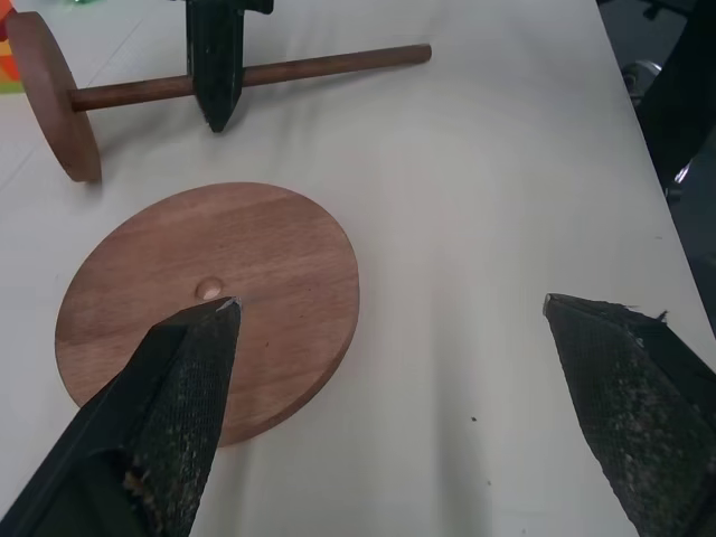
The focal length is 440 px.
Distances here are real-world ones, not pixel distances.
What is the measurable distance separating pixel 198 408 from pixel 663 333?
0.077 metres

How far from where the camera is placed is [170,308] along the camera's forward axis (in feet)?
0.674

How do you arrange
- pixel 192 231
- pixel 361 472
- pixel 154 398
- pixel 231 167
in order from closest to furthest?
pixel 154 398 < pixel 361 472 < pixel 192 231 < pixel 231 167

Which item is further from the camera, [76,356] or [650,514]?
[76,356]

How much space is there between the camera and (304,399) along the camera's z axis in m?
0.183

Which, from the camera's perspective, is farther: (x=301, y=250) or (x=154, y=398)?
(x=301, y=250)

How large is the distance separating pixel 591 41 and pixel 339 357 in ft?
1.030

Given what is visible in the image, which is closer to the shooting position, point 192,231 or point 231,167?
point 192,231

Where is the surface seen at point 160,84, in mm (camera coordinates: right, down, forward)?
(-121, -113, 266)

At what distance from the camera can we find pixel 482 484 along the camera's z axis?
16.5 centimetres

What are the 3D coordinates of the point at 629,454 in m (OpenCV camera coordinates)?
(0.045, 0.031, 0.073)

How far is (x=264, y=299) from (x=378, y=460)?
0.281 ft

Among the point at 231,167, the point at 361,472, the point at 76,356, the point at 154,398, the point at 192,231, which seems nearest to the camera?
the point at 154,398

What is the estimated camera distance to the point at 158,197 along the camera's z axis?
266 millimetres

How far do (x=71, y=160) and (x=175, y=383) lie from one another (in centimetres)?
25.1

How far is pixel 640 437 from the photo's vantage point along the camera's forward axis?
7.0cm

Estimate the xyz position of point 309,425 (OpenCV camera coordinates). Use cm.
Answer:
(-2.0, 6.4, 18.2)

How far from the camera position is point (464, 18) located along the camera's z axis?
36.1 centimetres

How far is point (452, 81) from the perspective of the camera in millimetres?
310

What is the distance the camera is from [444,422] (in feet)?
0.586

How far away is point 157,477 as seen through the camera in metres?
0.062

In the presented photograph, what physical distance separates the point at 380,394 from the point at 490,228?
4.19 inches

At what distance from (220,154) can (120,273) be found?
4.11 inches
